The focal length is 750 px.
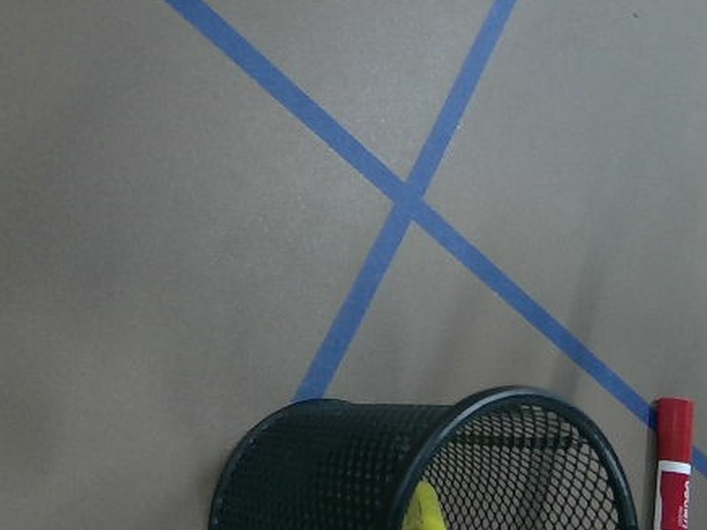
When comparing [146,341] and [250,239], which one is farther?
[250,239]

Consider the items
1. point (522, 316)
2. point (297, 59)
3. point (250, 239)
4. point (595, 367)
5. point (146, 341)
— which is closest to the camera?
point (146, 341)

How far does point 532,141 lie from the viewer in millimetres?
343

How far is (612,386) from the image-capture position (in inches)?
13.83

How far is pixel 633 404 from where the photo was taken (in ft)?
1.178

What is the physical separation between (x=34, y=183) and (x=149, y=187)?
0.034 metres

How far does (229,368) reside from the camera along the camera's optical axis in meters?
0.246

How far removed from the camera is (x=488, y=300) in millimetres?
314

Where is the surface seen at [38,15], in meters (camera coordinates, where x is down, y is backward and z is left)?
(-0.074, -0.228, 0.093)

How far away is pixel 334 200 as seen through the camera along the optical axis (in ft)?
0.912

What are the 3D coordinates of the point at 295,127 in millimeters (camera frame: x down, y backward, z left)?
(-49, -273, 21)

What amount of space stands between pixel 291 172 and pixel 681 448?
0.766 ft

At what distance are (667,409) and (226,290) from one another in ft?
0.769

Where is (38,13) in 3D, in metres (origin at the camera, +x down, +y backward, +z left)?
(-0.074, -0.228, 0.093)

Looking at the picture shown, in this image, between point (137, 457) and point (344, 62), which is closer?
point (137, 457)

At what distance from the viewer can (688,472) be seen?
1.164 feet

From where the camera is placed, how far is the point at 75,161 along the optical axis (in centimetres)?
22.8

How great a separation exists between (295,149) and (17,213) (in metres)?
0.096

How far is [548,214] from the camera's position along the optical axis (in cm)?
34.2

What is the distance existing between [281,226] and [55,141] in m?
0.077

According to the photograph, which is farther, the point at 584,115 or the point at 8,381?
the point at 584,115

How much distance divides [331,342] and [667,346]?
0.202 metres

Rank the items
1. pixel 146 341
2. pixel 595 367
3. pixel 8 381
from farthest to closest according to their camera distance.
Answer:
pixel 595 367
pixel 146 341
pixel 8 381
